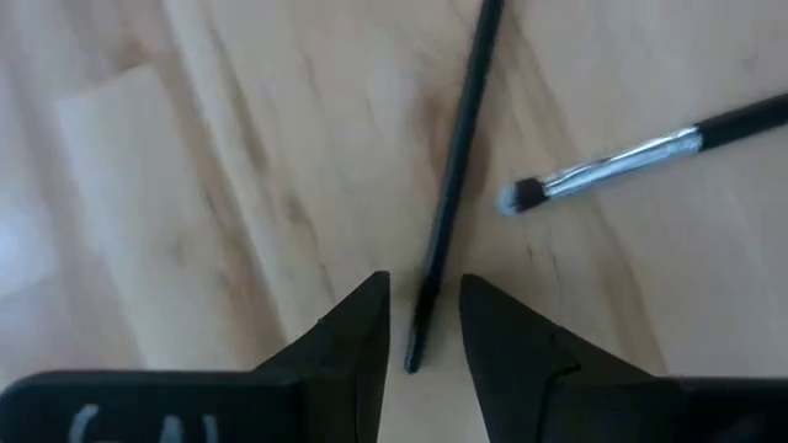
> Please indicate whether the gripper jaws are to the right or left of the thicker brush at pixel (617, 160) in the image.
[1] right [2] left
[2] left
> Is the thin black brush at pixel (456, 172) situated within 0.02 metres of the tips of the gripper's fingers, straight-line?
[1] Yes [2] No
[2] No
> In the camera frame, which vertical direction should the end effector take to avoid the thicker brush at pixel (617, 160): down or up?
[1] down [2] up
[1] down
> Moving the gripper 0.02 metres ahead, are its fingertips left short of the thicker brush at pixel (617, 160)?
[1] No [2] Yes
[1] No
